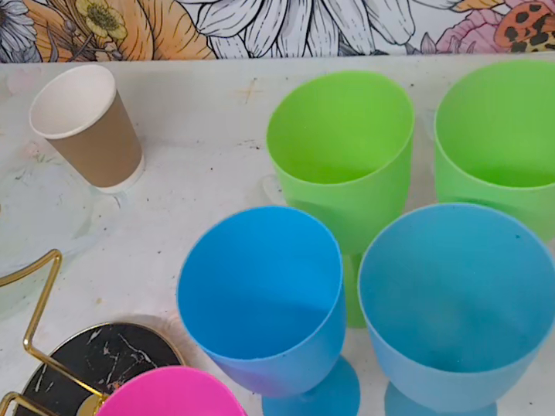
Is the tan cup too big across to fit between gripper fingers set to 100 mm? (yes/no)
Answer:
No
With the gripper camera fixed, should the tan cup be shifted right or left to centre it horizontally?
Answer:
right
